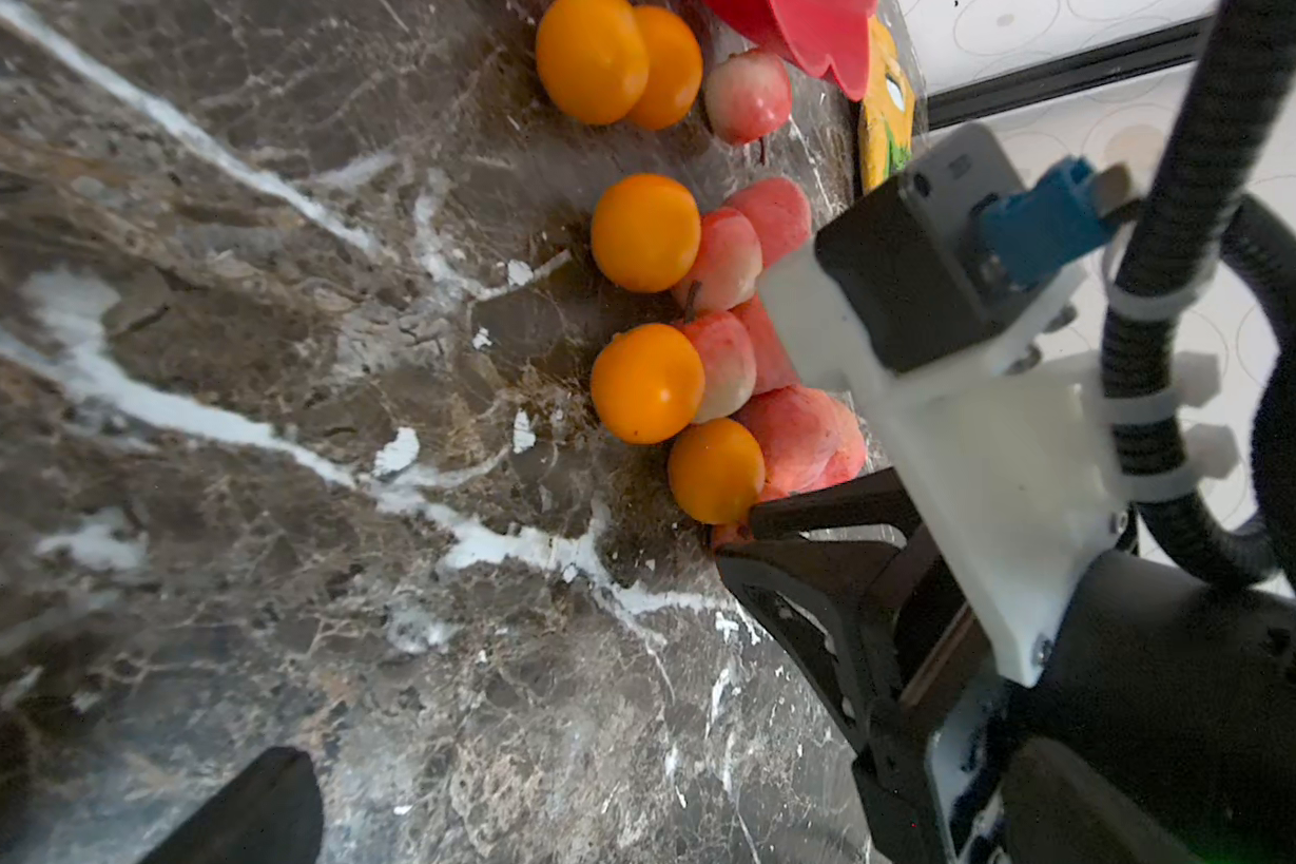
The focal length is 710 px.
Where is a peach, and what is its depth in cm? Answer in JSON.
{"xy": [717, 338], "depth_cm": 22.2}
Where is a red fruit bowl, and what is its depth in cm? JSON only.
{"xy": [816, 3], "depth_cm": 34.6}
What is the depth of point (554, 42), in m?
0.19
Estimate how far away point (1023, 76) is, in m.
0.84
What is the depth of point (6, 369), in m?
0.10
